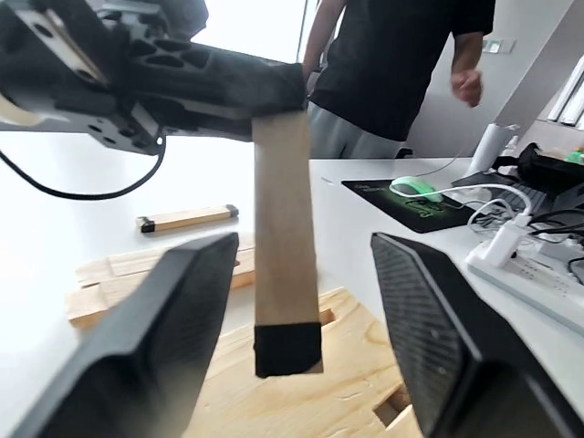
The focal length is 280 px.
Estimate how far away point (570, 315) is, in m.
0.338
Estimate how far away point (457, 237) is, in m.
0.520
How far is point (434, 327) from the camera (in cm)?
6.4
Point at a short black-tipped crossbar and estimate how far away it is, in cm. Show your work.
Position in the image: (187, 219)
Edges: (138, 226), (238, 212)
Apparent span = √((238 − 138)² + (226 − 212)²) = 101 px
Actual span ≈ 13.3 cm
Distance from the camera = focal length × actual span ÷ apparent span = 280 × 13.3 ÷ 101 = 36.9 cm
